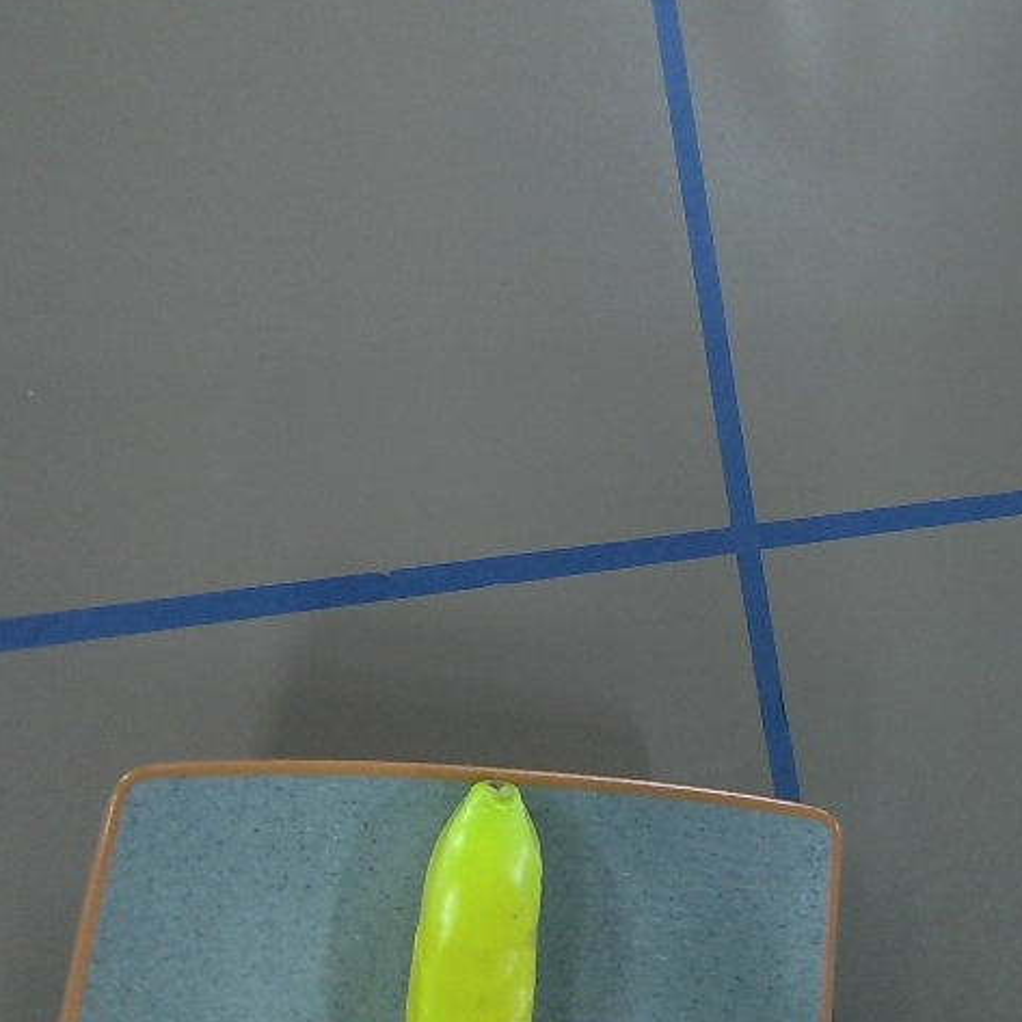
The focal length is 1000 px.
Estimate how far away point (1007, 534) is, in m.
0.419
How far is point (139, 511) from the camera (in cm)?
32.8
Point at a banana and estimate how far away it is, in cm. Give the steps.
Position in the image: (472, 977)
Edges: (422, 901), (538, 909)
Size in the image = √((538 − 422)² + (909 − 901)²) = 116 px
True size ≈ 3.2 cm
Distance = focal length × true size ÷ size in the image = 1000 × 3.2 ÷ 116 = 27.6 cm
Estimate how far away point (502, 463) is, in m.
0.363
